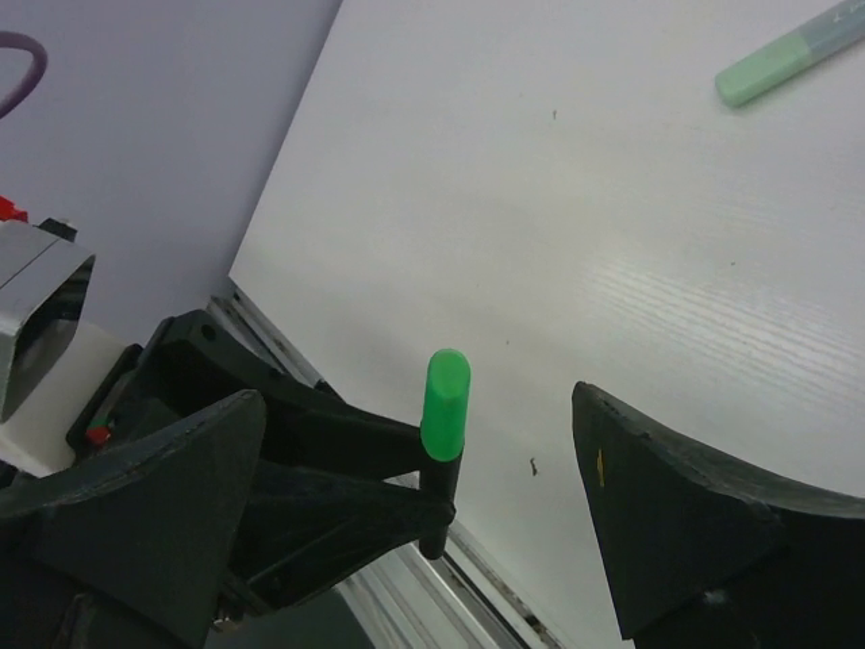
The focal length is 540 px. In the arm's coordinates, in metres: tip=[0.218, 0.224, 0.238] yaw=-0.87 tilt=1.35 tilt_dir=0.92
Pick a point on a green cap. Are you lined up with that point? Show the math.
Green cap: at (449, 375)
Going straight down, the gripper lands at: (693, 466)
Offset right in the picture: about -0.015 m
Offset up in the picture: about 0.016 m
Picture right, in the arm's axes = (cos(yaw), sin(yaw)) = (cos(-0.87), sin(-0.87)) = (0.645, -0.764)
Picture up, in the arm's axes = (-sin(yaw), cos(yaw)) = (0.764, 0.645)
Move = offset right * picture right + offset up * picture up = -0.015 * (0.645, -0.764) + 0.016 * (0.764, 0.645) = (0.003, 0.022) m
Target = tip + move = (0.218, 0.224) + (0.003, 0.022) = (0.221, 0.246) m
Distance to move = sqrt(0.003^2 + 0.022^2) = 0.022 m
Lined up (within 0.02 m)? 0.022 >= 0.02, so no
